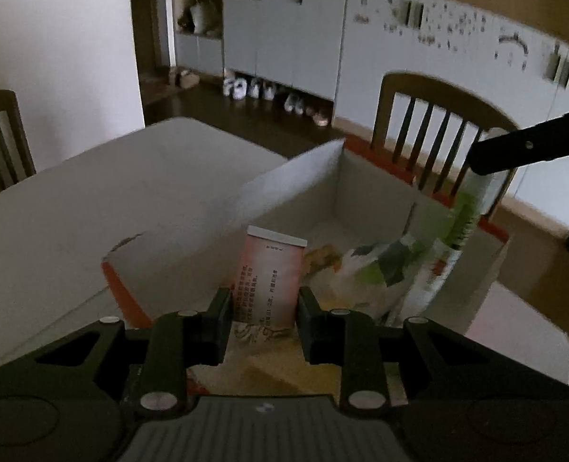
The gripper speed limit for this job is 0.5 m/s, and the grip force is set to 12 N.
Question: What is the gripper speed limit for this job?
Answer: The gripper speed limit is 0.5 m/s.

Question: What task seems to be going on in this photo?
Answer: Grippers seem to be picking up packets at an open box, either taking them out or putting them in.

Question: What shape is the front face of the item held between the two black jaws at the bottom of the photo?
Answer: It is roughly rectangular.

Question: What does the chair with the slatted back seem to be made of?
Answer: The chair seems to be made of wood.

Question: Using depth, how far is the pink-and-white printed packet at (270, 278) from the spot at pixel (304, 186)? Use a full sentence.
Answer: distance from the pink-and-white printed packet at (270, 278) to the spot at pixel (304, 186) is roughly 22.9 centimetres

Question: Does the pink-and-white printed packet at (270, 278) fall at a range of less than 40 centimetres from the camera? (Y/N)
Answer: Y

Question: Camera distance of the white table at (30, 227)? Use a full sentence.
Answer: The distance from the camera to the white table at (30, 227) is 39.0 centimetres.

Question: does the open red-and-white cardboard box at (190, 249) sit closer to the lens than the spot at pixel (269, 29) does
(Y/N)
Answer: Y

